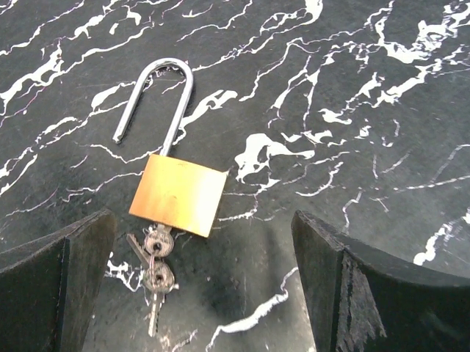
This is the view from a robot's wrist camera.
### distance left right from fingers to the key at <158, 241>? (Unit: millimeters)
31 millimetres left, approximately.

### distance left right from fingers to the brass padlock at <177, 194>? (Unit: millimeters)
18 millimetres left, approximately.

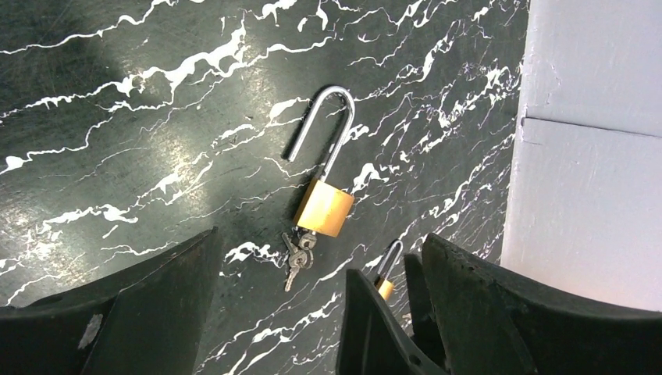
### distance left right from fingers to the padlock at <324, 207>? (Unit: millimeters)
2 millimetres right, approximately.

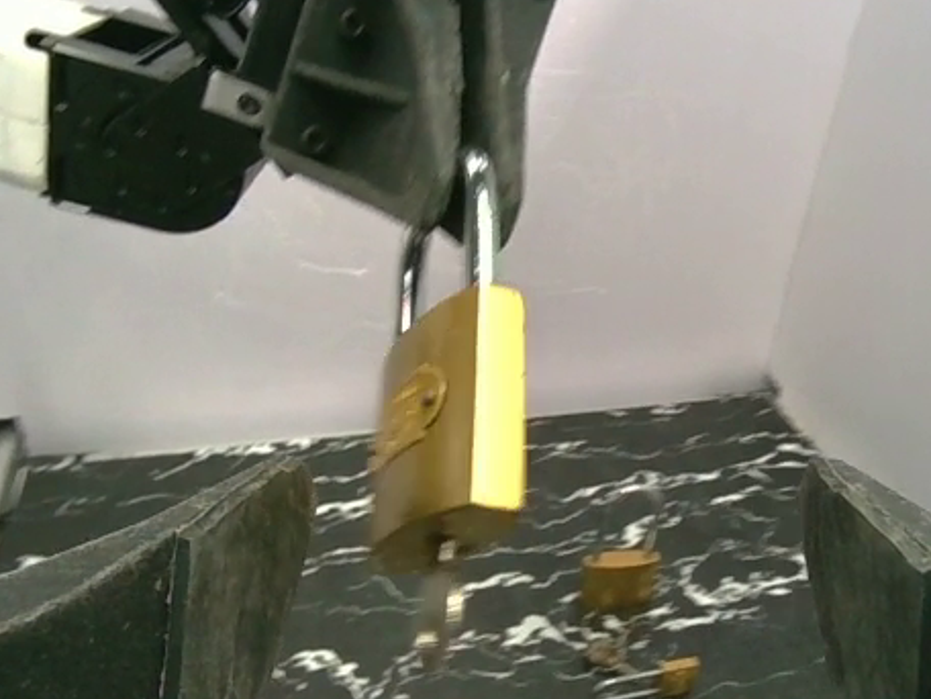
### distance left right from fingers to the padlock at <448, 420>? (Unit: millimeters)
16 millimetres left, approximately.

